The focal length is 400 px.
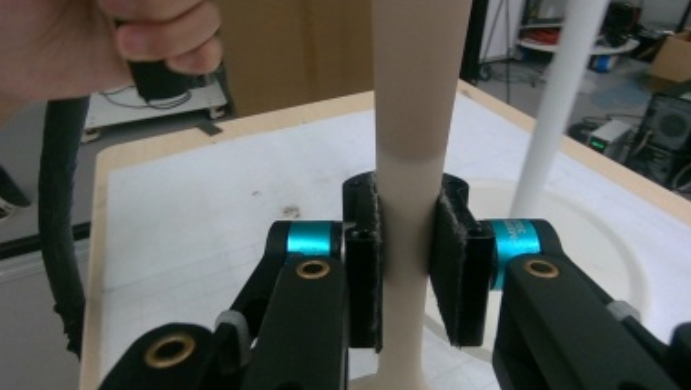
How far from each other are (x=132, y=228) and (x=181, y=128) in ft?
5.333

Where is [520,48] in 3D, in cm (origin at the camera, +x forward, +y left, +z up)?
(264.5, -120.1, 100.6)

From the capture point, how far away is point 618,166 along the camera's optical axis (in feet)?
1.577

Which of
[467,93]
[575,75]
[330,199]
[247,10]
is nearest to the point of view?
[575,75]

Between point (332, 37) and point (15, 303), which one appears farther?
point (332, 37)

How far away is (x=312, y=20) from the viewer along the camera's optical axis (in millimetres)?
1780

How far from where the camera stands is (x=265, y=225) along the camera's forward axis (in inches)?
15.21

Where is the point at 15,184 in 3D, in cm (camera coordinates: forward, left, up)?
(150.9, 122.7, 3.8)

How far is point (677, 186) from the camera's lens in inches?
55.77

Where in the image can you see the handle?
(416, 110)

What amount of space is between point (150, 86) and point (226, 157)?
29.2 cm

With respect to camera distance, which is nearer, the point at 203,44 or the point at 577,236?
the point at 203,44

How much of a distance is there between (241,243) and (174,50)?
0.696 feet

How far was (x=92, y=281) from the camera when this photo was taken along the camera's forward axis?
0.335 metres

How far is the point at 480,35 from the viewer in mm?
1293

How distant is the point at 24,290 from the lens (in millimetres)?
1211

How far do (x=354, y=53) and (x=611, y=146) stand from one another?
1.201 metres

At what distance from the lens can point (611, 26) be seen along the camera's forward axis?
98.34 inches
